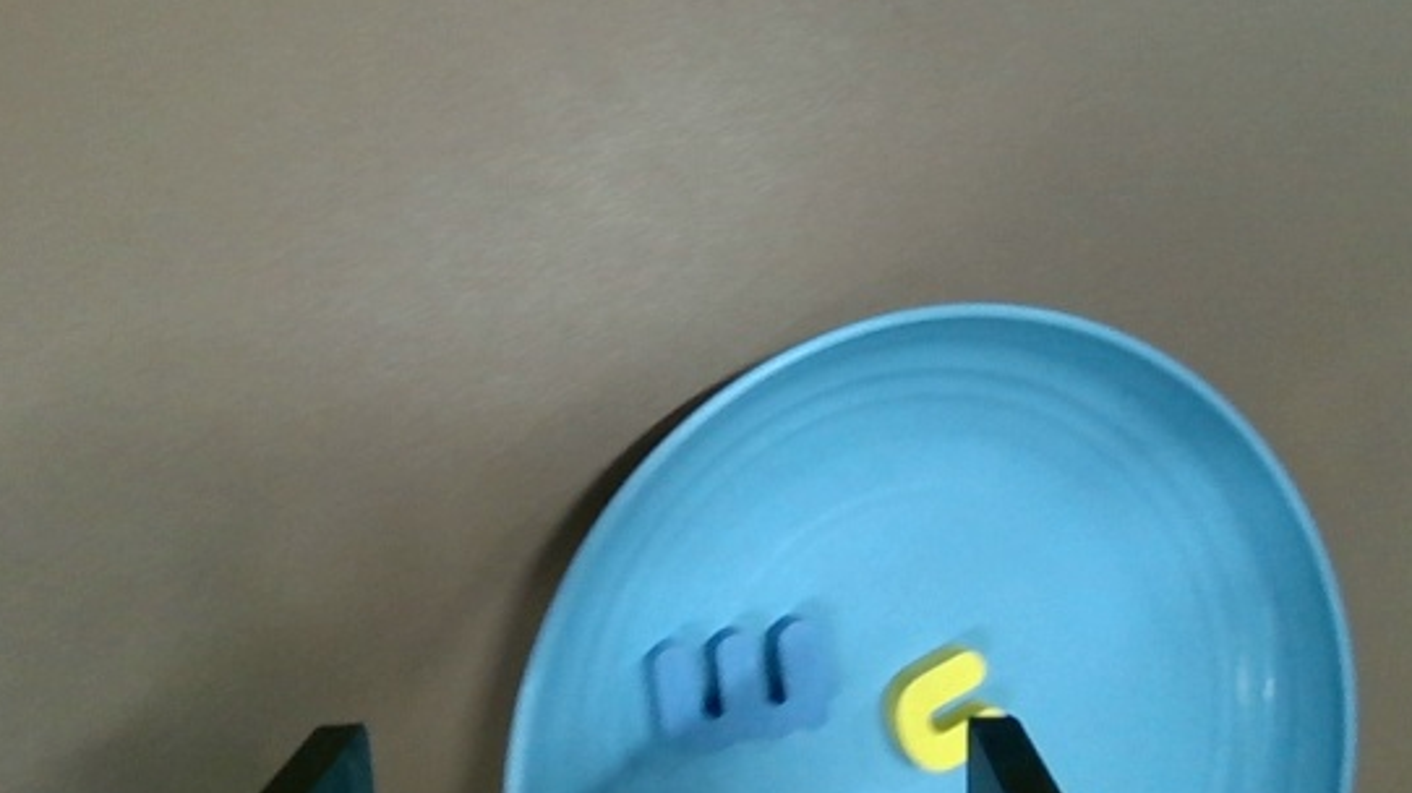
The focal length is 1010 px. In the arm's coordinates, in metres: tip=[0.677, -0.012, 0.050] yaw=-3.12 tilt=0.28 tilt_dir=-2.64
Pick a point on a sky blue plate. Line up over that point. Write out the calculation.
Sky blue plate: at (1003, 481)
Going straight down, the gripper lands at: (630, 660)
Offset right in the image ≈ 0.088 m
Offset up in the image ≈ 0.033 m
Image right, in the arm's axes = (cos(yaw), sin(yaw)) = (cos(-3.12), sin(-3.12)) = (-1.000, -0.022)
Image up, in the arm's axes = (-sin(yaw), cos(yaw)) = (0.022, -1.000)
Move = offset right · image right + offset up · image up = 0.088 · (-1.000, -0.022) + 0.033 · (0.022, -1.000) = (-0.087, -0.035) m
Target = tip + move = (0.677, -0.012) + (-0.087, -0.035) = (0.590, -0.047) m
Length of the move = √((-0.087)² + (-0.035)²) = 0.094 m
Lined up before moving (within 0.02 m)? 0.094 ≥ 0.02, so no
